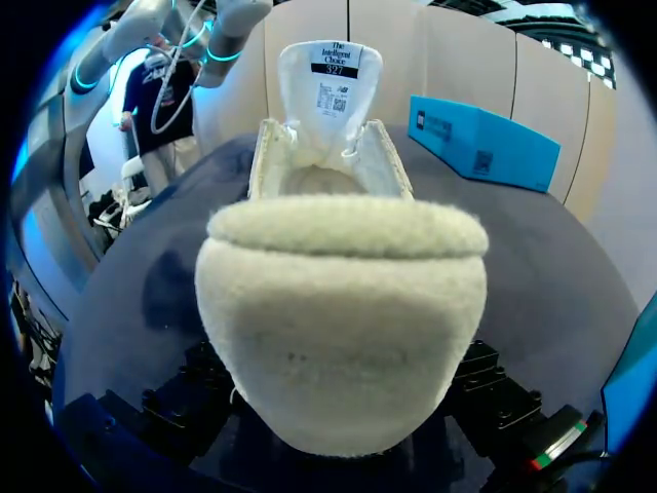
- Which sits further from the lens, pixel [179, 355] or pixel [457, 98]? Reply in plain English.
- The more distant is pixel [457, 98].
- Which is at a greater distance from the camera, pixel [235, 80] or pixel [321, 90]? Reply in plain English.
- Looks like pixel [235, 80].
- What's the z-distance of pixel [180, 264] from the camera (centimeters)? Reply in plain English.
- Depth: 18.3 cm.
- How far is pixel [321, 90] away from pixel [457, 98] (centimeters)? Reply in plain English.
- About 187.9 cm.
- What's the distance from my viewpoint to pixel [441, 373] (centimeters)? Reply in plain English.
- Pixel [441, 373] sits about 4.7 cm away.
